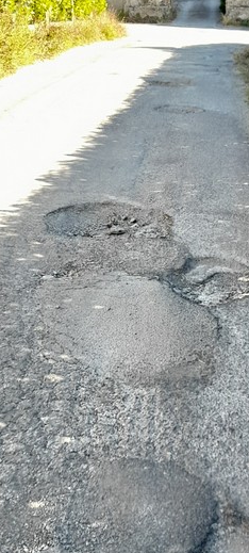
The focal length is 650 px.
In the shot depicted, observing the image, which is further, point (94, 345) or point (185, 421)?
point (94, 345)

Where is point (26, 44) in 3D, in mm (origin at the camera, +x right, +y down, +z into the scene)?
(-2461, -5805, 16468)

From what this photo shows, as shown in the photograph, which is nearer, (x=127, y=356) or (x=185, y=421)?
(x=185, y=421)

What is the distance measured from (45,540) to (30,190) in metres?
4.72

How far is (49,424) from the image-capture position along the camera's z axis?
3.11 meters

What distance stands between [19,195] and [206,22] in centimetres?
3553

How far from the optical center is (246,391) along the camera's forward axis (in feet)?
11.2

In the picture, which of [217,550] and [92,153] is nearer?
[217,550]

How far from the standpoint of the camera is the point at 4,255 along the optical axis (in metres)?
5.09

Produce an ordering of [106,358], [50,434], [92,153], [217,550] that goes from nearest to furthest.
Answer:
[217,550], [50,434], [106,358], [92,153]

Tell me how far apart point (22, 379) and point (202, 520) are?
1.31 m

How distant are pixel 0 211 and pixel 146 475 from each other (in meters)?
3.82

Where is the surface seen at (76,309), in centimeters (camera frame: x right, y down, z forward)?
(-32, 22, 425)

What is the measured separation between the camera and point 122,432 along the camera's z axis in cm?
309

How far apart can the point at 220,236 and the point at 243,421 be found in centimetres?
259

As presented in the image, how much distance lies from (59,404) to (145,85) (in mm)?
11855

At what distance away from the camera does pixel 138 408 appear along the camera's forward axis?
3.27m

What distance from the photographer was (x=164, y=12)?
39.6 m

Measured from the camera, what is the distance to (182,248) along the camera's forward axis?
522 cm

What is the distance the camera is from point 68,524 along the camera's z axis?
8.34 ft

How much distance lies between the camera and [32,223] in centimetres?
579

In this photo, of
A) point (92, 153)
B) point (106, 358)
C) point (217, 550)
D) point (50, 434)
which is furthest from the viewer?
point (92, 153)

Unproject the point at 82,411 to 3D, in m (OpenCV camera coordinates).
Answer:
(-0.21, 0.68, 3.23)
